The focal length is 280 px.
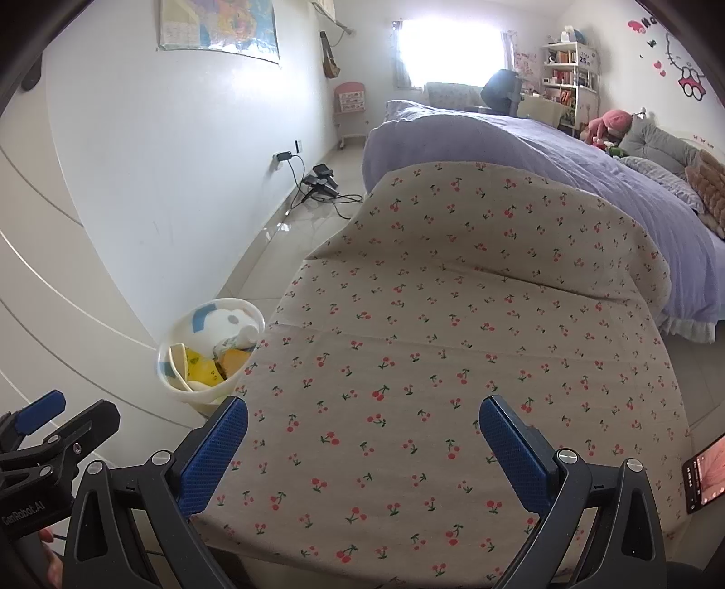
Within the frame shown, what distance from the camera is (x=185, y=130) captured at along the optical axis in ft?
1.815

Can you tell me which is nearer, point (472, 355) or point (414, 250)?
point (472, 355)

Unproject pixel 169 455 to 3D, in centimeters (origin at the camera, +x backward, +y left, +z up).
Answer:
(-6.1, 5.9, -4.1)

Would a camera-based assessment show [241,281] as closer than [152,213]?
No

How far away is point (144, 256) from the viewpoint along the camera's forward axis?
1.650ft

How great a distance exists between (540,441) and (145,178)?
0.803 m

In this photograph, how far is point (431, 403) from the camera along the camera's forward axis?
10.00 inches

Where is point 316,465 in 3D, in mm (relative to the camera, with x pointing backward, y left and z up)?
(-221, 42, -130)

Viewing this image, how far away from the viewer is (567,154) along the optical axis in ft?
1.440

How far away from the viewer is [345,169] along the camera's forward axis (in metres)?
1.909

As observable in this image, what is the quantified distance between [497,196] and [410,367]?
0.776 ft

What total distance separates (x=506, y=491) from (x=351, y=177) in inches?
74.94

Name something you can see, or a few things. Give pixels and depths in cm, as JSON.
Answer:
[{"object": "worktop", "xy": [453, 363], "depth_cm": 28.3}]

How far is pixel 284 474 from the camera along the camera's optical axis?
0.215 meters

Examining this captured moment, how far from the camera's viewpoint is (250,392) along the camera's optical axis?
277mm

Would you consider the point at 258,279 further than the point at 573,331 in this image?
Yes

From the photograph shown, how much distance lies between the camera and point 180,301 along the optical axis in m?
0.642

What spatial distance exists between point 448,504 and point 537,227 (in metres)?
0.331
